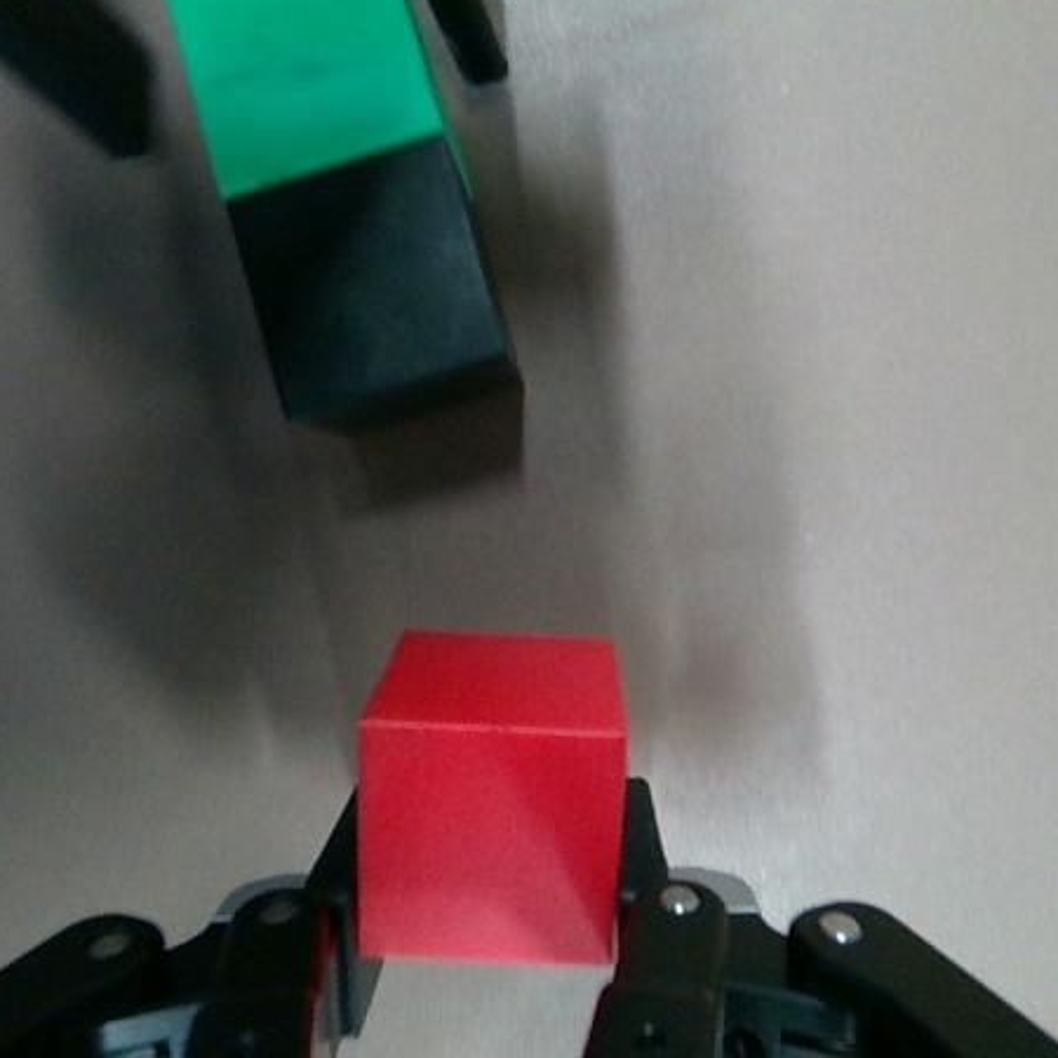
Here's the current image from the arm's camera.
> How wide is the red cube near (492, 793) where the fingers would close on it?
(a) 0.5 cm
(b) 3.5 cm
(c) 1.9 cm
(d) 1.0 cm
(b)
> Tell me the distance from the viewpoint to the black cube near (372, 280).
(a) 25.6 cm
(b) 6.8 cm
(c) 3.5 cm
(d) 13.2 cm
(d)
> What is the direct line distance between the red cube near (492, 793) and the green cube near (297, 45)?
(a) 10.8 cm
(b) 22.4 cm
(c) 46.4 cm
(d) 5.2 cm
(a)
